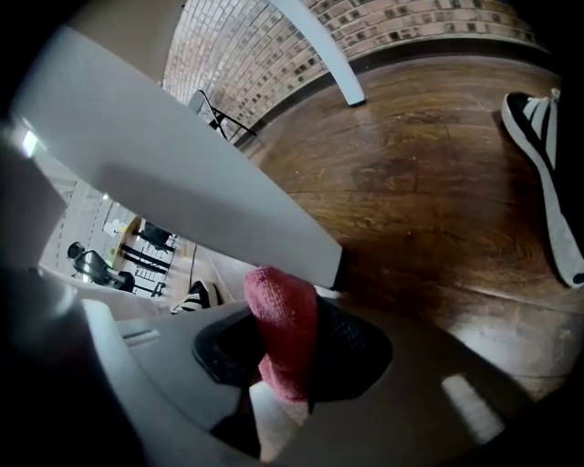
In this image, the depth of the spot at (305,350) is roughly 7cm.
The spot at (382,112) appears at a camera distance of 24cm.
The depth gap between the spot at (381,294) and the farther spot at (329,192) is 11cm.
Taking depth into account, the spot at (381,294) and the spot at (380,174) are 17cm apart.
